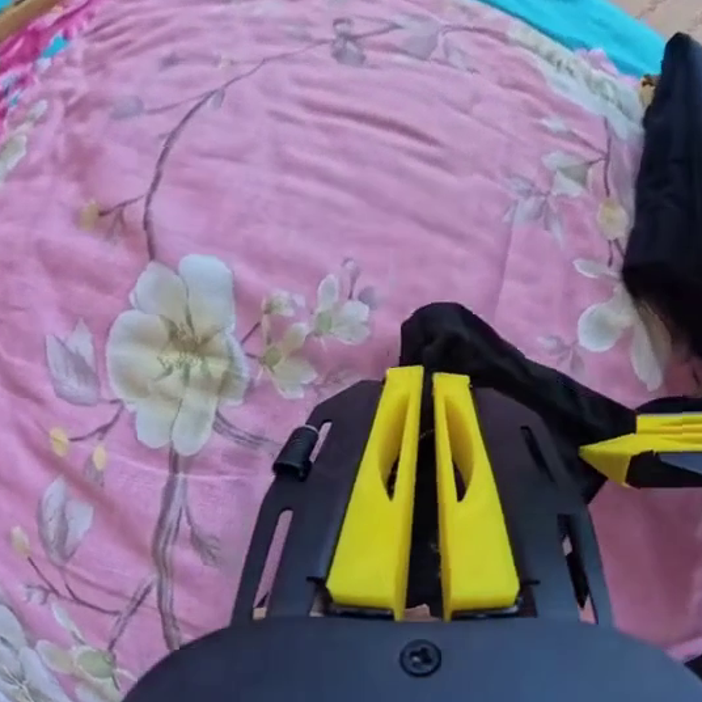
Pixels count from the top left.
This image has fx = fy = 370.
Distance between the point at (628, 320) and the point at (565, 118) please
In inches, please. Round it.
The distance is about 8 in.

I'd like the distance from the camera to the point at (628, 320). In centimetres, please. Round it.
About 24 cm.

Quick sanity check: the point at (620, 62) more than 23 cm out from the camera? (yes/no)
Yes

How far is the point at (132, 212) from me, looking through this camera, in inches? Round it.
The depth is 8 in.

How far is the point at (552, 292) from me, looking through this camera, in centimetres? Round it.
24 cm, roughly.

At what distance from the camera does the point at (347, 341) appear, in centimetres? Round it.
The point at (347, 341) sits about 22 cm away.

